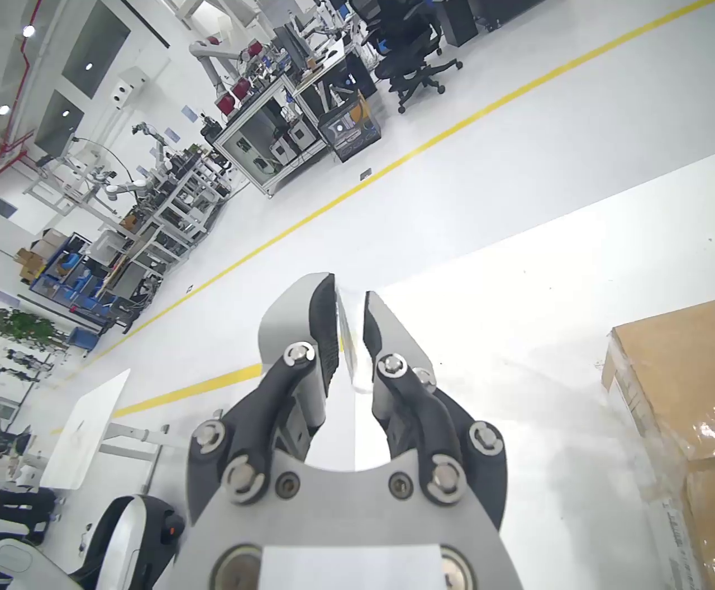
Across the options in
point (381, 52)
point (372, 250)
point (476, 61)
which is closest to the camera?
point (372, 250)

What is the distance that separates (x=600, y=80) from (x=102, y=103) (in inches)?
296.67

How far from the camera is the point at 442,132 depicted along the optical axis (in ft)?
6.581

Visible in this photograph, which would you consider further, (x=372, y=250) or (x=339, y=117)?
(x=339, y=117)

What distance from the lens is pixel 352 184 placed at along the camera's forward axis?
2.389 m

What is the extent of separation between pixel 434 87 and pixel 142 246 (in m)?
4.756

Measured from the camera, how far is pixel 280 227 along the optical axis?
2.815m

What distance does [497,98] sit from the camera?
1835mm

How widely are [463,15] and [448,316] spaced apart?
366.3cm

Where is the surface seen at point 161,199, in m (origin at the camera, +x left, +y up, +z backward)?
(3.066, 1.621, -4.239)

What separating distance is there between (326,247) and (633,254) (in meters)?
1.855

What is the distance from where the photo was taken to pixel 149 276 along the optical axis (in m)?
4.745

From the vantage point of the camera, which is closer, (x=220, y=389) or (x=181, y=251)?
(x=220, y=389)

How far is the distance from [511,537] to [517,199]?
1.440 m

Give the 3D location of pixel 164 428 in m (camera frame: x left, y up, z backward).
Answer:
(1.502, -1.060, -2.095)

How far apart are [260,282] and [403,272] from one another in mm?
1446

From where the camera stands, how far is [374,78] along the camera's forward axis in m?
3.430

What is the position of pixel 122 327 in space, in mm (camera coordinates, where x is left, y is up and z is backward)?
(4080, -522, -4620)

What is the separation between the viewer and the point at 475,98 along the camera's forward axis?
1.993 m

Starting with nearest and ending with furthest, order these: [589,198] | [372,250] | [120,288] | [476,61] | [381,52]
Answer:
1. [589,198]
2. [372,250]
3. [476,61]
4. [381,52]
5. [120,288]

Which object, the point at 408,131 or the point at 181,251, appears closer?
the point at 408,131

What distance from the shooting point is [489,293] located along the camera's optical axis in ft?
1.639

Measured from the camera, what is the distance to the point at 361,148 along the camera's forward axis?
8.648ft
